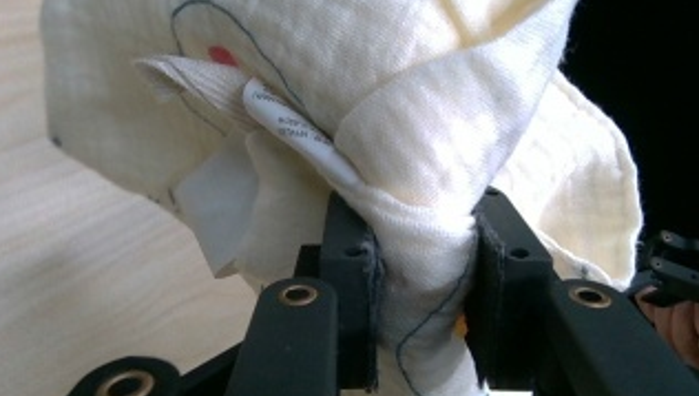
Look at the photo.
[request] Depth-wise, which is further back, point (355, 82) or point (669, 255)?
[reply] point (669, 255)
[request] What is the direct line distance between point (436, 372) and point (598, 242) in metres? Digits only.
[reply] 0.076
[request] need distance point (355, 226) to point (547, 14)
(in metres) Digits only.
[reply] 0.053
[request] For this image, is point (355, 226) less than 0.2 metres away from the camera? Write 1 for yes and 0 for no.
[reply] 1
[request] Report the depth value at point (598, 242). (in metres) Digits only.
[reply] 0.141
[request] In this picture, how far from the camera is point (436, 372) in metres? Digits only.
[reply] 0.096
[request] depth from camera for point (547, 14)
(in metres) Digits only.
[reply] 0.086
